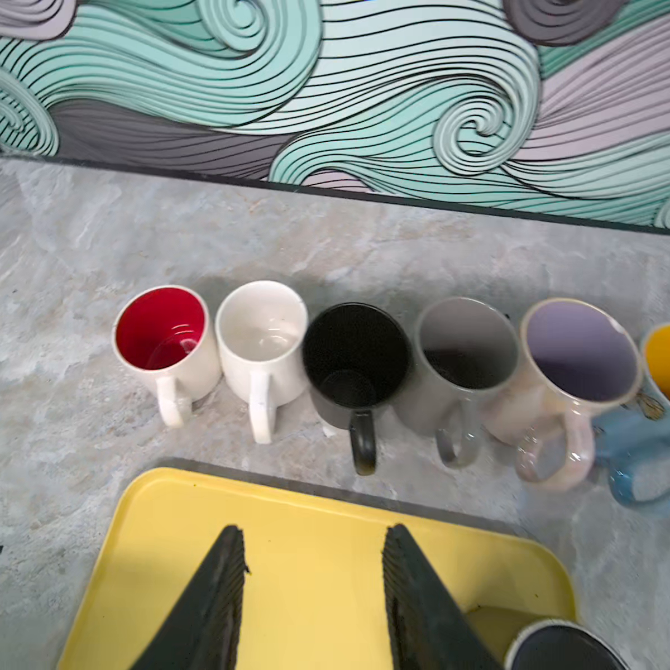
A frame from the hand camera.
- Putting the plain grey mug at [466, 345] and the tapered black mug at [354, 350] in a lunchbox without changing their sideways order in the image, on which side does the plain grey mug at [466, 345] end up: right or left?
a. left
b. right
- b. right
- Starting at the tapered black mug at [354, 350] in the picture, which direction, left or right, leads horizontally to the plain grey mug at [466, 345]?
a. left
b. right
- b. right
